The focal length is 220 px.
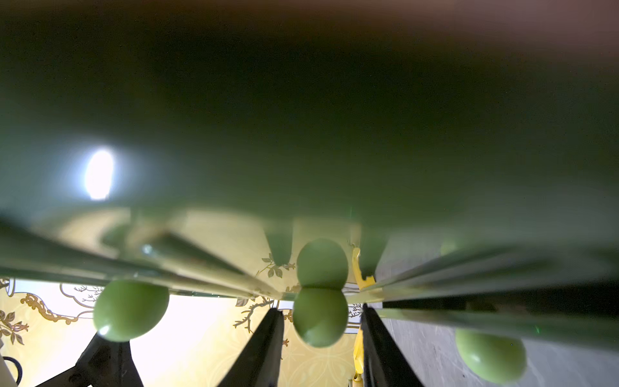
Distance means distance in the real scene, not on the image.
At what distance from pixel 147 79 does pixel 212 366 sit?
674mm

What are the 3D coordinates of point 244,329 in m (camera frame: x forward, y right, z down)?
(0.515, -0.169, 0.296)

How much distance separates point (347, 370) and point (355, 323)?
112mm

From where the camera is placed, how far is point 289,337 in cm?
51.5

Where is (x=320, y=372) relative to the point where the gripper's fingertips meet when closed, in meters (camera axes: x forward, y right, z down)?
(0.427, 0.009, 0.346)

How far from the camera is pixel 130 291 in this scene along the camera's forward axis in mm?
88

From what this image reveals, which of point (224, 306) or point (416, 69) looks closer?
point (416, 69)

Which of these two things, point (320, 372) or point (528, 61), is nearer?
point (528, 61)

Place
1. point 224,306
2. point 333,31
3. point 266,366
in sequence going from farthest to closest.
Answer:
1. point 224,306
2. point 266,366
3. point 333,31

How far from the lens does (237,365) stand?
0.210 feet

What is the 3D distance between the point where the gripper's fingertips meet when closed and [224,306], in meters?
0.508

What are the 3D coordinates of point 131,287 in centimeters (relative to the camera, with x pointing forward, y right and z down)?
(8.8, -7.5, 3.5)

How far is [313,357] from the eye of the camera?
519mm

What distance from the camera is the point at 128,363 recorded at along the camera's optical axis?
15.9 centimetres

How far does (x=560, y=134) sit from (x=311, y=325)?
8.3 cm

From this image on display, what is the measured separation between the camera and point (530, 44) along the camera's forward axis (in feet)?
0.072

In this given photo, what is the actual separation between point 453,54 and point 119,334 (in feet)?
0.417

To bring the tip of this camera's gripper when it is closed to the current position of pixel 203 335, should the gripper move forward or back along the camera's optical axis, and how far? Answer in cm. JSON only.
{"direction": "forward", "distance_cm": 42.0}

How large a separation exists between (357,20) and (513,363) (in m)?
0.112

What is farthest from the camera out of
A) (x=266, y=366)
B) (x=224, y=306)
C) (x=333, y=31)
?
(x=224, y=306)

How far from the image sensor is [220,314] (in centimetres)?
51.2

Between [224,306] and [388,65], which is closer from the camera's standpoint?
[388,65]

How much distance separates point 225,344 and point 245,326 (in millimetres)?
65

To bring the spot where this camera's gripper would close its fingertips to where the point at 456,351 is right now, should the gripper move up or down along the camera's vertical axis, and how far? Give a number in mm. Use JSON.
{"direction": "down", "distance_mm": 61}

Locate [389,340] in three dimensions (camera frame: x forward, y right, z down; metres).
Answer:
(0.074, 0.025, 0.046)

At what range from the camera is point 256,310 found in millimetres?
512

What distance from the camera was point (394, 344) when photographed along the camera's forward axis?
7.2cm
